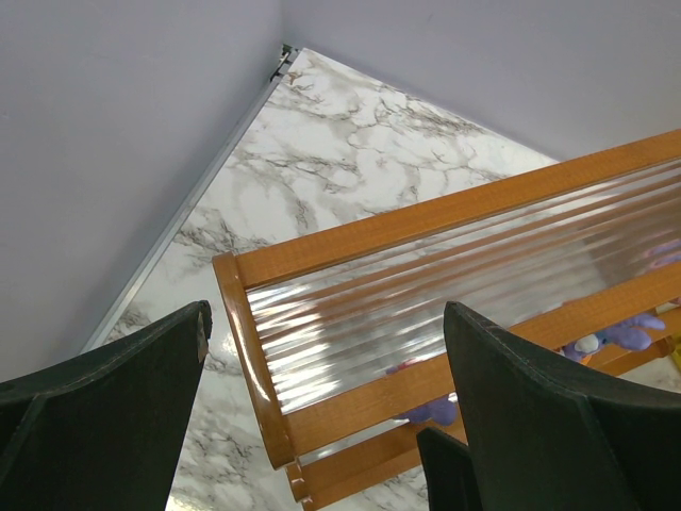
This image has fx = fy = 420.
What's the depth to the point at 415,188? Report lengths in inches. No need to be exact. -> It's 23 inches away.
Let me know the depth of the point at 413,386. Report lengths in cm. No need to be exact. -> It's about 21 centimeters away.
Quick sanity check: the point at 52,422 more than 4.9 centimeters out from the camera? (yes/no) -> yes
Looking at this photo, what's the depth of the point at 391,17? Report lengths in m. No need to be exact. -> Somewhere near 0.56 meters.
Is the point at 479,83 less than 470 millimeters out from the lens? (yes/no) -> no
